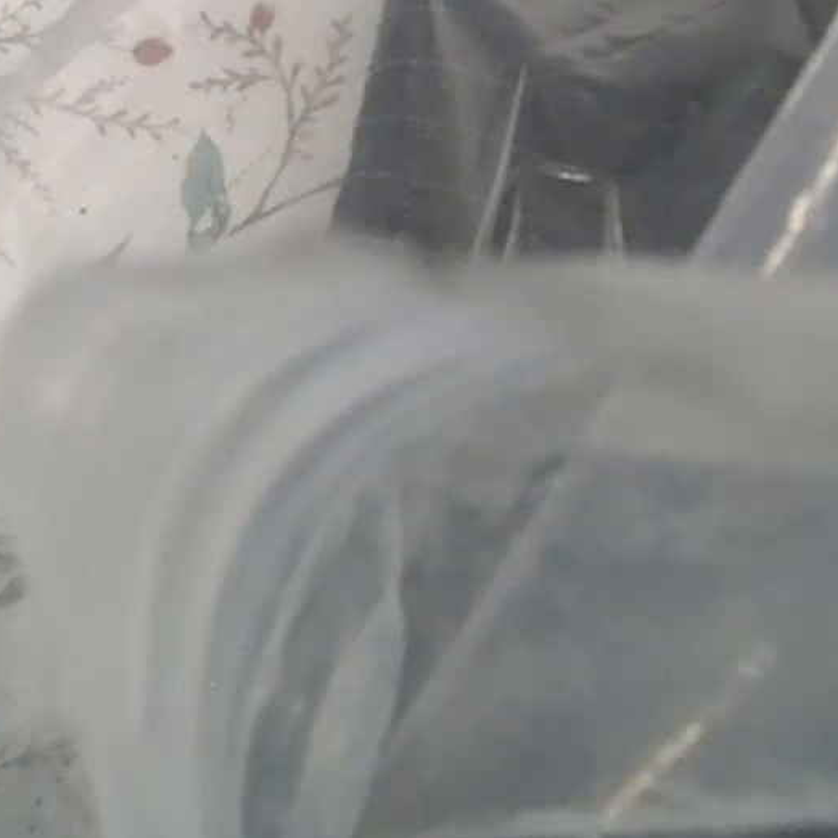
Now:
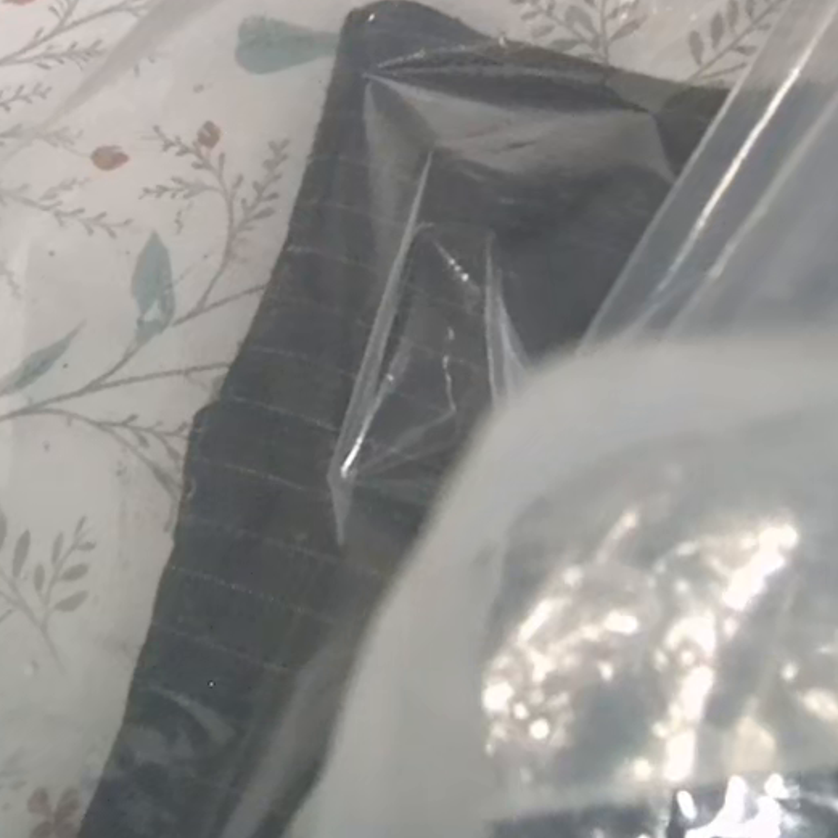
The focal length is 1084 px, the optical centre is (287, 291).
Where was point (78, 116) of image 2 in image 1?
[116, 8]
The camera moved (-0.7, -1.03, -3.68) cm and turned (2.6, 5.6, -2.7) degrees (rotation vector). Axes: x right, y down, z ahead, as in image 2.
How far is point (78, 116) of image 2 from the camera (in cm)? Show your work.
Match in image 1: (116, 8)
Lens distortion: small, but non-square pixels can throw off triangulation
Estimated depth ≈ 30.0 cm
